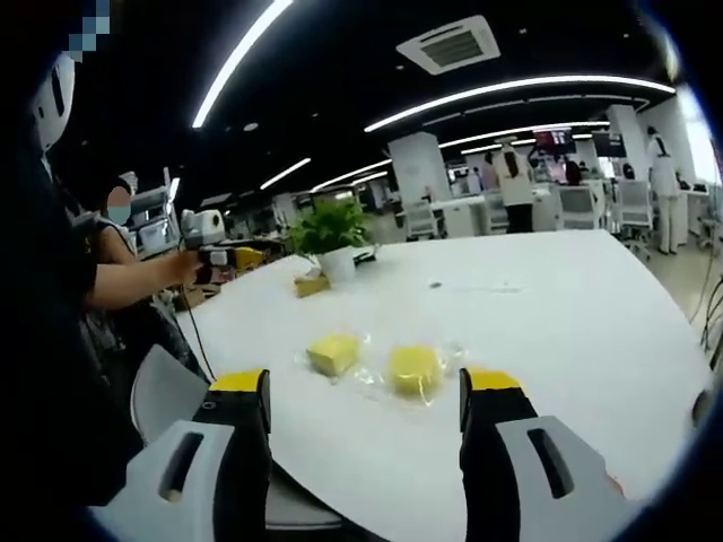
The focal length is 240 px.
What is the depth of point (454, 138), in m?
5.108
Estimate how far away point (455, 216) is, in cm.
301.4
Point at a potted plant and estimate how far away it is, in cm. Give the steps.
Position in the image: (328, 234)
Edges: (317, 257), (359, 208)
Apparent span = √((359 - 317)² + (257 - 208)²) = 65 px
Real span ≈ 25.7 cm
Distance from the camera = focal length × real span / apparent span = 240 × 25.7 / 65 = 94.9 cm
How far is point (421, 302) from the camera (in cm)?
60.1
